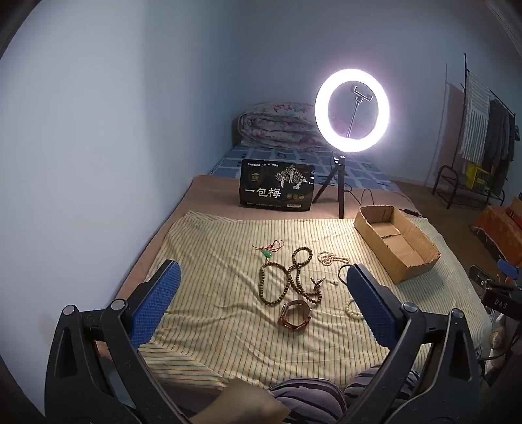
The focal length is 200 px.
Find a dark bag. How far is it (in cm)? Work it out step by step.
Position in the image: (270, 184)
Opposite edges: (240, 182), (313, 188)
Size in the image = √((313 − 240)² + (188 − 182)²) = 73 px
True size ≈ 23.7 cm
Depth = focal length × true size ÷ size in the image = 200 × 23.7 ÷ 73 = 64.9 cm
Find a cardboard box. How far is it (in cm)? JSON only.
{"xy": [406, 253], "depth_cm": 46.2}
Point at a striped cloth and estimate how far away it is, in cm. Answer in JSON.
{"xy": [216, 333], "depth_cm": 29.8}
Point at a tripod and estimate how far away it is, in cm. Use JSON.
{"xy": [338, 170], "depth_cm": 61.5}
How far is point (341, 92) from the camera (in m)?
0.48
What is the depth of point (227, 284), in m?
0.40
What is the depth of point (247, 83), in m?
1.53
